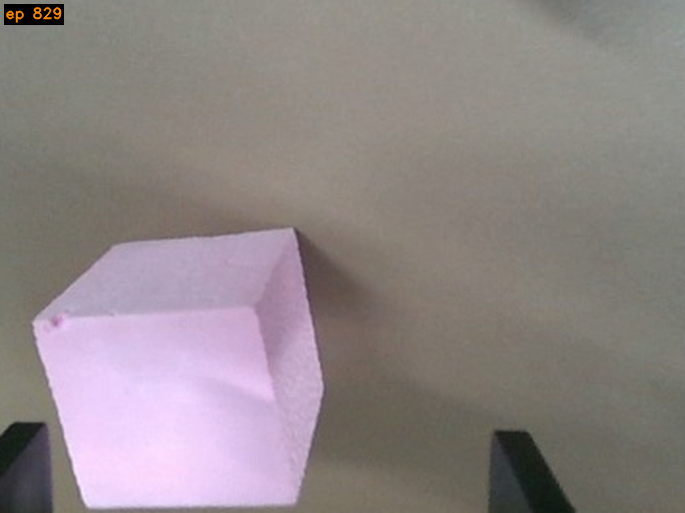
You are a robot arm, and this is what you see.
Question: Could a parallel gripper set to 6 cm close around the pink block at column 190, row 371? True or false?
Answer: False

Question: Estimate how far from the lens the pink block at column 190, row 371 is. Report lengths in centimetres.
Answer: 19.6

